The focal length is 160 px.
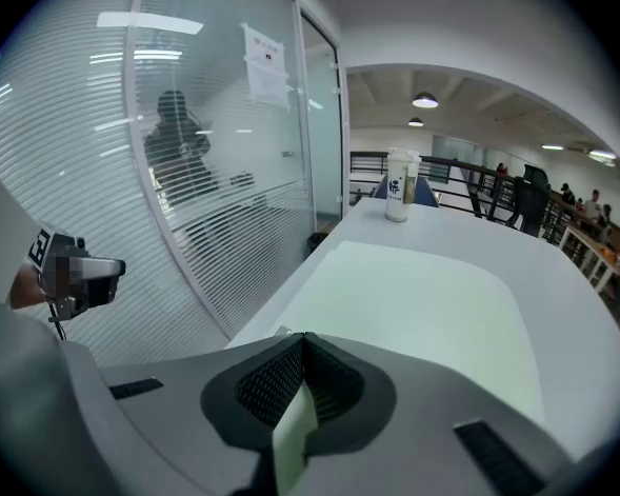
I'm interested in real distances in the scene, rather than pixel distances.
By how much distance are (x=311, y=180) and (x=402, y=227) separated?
1.04 meters

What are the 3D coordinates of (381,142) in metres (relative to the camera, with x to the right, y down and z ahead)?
(1.914, -2.794, 3.623)

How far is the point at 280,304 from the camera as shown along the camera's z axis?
19.9cm

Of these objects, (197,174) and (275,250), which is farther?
(275,250)

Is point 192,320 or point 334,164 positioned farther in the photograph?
point 334,164

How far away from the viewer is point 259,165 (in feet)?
2.53

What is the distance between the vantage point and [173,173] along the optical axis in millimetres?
420

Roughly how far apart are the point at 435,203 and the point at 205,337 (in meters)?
1.53

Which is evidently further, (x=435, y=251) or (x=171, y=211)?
(x=171, y=211)

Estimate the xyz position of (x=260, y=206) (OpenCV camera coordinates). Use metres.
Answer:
(-0.277, -0.233, 0.858)

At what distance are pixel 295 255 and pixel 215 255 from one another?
2.386 feet

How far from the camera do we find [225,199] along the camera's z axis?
65.1cm

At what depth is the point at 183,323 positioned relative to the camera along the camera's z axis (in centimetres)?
54.2

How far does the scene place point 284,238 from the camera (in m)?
1.13

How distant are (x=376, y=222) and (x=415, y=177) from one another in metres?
0.16

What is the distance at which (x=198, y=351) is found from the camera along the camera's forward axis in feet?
2.01

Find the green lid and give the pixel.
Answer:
(426,300)

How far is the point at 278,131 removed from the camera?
31.85 inches
